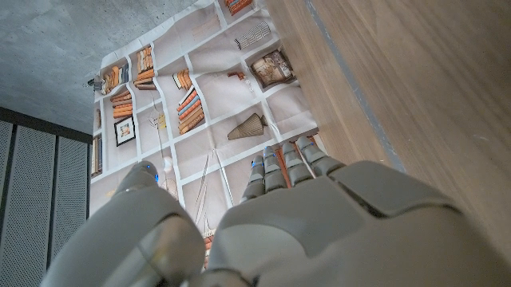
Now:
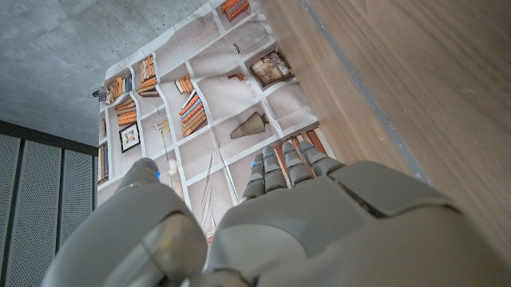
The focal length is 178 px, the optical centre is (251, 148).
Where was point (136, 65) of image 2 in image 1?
[133, 55]
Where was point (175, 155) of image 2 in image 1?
[170, 152]
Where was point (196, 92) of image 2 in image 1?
[194, 88]
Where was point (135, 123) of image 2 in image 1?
[131, 116]
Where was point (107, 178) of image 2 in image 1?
[101, 172]
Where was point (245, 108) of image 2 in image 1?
[244, 109]
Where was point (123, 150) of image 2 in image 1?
[118, 143]
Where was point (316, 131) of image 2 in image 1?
[315, 138]
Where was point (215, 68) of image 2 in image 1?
[215, 63]
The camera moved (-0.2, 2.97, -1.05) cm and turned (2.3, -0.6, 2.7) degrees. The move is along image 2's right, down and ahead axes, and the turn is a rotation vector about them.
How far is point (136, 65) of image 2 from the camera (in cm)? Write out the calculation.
Same point in image 1: (133, 55)
Lens distortion: small, but non-square pixels can throw off triangulation
Depth: about 89.0 cm
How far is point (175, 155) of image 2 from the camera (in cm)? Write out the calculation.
Same point in image 1: (170, 152)
Lens distortion: small
With the camera's turn undone = (170, 152) rotated by (-2.3, 0.6, -2.7) degrees = (173, 163)
Shift in y = 163 - 155 = 8 px, too small to triangulate
Depth: about 64.6 cm
